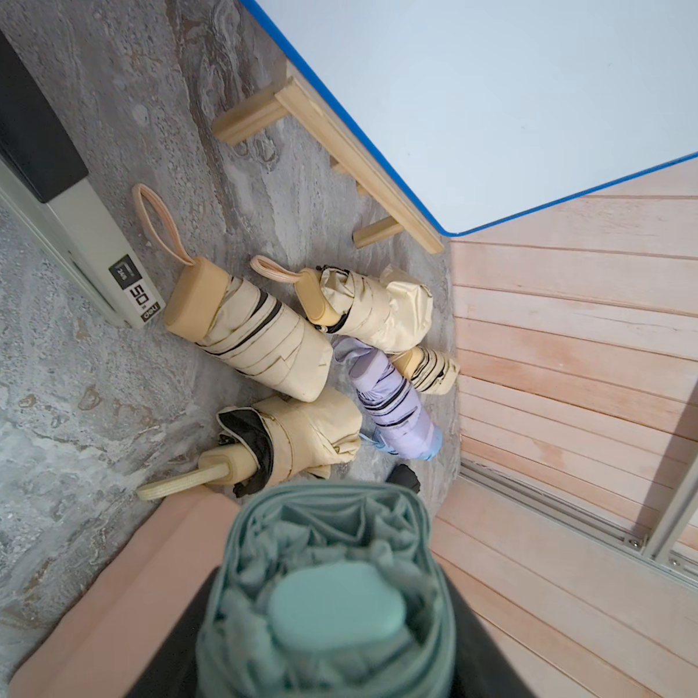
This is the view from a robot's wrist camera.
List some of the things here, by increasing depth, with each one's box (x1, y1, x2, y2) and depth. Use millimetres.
1. beige folded umbrella: [133, 184, 332, 402]; 286 mm
2. beige folded umbrella: [137, 386, 362, 501]; 321 mm
3. beige folded umbrella: [251, 255, 433, 354]; 391 mm
4. purple folded umbrella: [333, 336, 443, 460]; 485 mm
5. beige folded umbrella: [390, 347, 460, 394]; 542 mm

